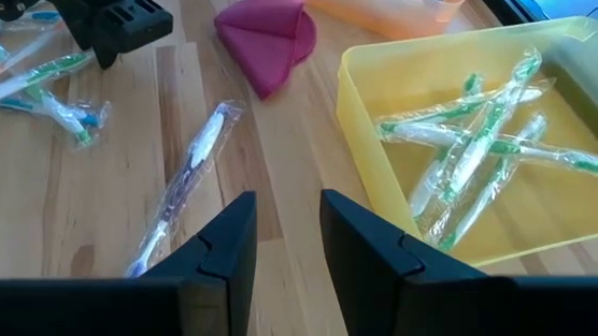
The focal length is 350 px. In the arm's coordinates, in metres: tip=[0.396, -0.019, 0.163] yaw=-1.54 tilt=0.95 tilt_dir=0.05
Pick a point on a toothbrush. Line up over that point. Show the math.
Toothbrush: at (531, 132)
Spot straight below the gripper: (279, 299)
Offset right in the picture ≈ 0.235 m
Offset up in the picture ≈ 0.140 m
Picture right, in the arm's axes = (cos(yaw), sin(yaw)) = (cos(-1.54), sin(-1.54)) = (0.031, -1.000)
Picture up, in the arm's axes = (-sin(yaw), cos(yaw)) = (1.000, 0.031)
Move = offset right × picture right + offset up × picture up = 0.235 × (0.031, -1.000) + 0.140 × (1.000, 0.031) = (0.147, -0.231) m
Target = tip + move = (0.396, -0.019) + (0.147, -0.231) = (0.543, -0.250) m
Length of the move = √(0.147² + (-0.231)²) = 0.274 m
Lined up to begin with (within 0.02 m)? 0.274 ≥ 0.02, so no
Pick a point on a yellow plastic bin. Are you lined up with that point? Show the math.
Yellow plastic bin: at (402, 76)
Spot straight below the gripper: (279, 299)
Offset right in the picture ≈ 0.120 m
Offset up in the picture ≈ 0.189 m
Picture right, in the arm's axes = (cos(yaw), sin(yaw)) = (cos(-1.54), sin(-1.54)) = (0.031, -1.000)
Picture up, in the arm's axes = (-sin(yaw), cos(yaw)) = (1.000, 0.031)
Move = offset right × picture right + offset up × picture up = 0.120 × (0.031, -1.000) + 0.189 × (1.000, 0.031) = (0.193, -0.114) m
Target = tip + move = (0.396, -0.019) + (0.193, -0.114) = (0.589, -0.133) m
Length of the move = √(0.193² + (-0.114)²) = 0.224 m
Lined up (within 0.02 m)? 0.224 ≥ 0.02, so no
